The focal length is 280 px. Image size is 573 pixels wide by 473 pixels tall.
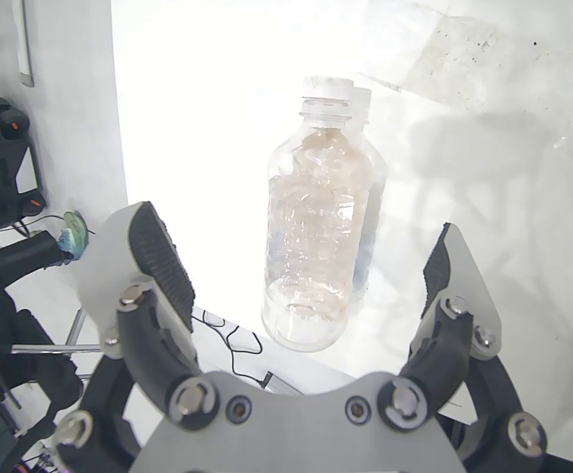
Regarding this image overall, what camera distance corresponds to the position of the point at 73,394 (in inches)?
47.96

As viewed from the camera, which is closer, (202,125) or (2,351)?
(202,125)

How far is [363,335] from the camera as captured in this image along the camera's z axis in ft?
0.822

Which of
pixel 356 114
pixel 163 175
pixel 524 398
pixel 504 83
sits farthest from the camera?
pixel 163 175

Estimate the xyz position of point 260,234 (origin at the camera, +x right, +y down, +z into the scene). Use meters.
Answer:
(-0.023, -0.002, 0.258)

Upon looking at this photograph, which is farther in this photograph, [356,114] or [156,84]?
[156,84]

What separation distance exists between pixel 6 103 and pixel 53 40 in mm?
545

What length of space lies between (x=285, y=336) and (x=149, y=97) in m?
0.240

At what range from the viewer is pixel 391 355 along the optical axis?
0.246 meters

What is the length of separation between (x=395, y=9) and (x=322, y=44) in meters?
0.048

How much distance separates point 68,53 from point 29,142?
0.627 metres

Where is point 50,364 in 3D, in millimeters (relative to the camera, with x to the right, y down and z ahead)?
(-977, 531, 1191)

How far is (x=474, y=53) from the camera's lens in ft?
0.461

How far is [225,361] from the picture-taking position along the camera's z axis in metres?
1.438

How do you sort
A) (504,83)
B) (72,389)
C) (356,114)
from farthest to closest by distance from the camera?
(72,389)
(356,114)
(504,83)

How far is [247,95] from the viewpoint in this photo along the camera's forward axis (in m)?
0.211

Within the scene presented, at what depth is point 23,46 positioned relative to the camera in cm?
120.4

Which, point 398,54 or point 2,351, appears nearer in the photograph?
point 398,54

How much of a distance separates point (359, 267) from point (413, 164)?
90mm

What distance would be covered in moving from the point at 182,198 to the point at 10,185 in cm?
177.7

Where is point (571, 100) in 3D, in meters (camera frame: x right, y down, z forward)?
(0.155, -0.073, 0.129)

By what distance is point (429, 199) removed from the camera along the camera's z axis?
0.182m

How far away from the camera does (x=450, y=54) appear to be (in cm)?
14.6
